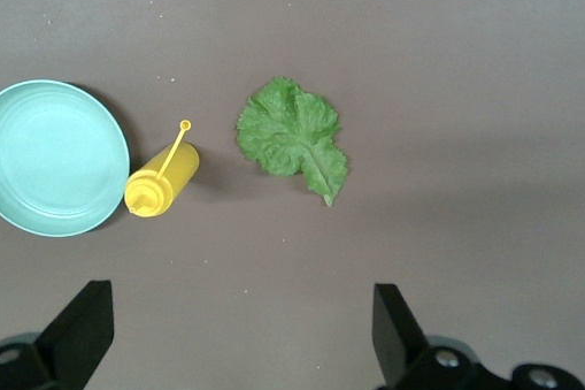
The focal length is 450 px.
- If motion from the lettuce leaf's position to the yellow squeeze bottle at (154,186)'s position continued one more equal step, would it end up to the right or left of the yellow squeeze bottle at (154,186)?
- Left
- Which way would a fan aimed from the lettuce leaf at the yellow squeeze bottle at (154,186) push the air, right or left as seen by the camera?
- Left
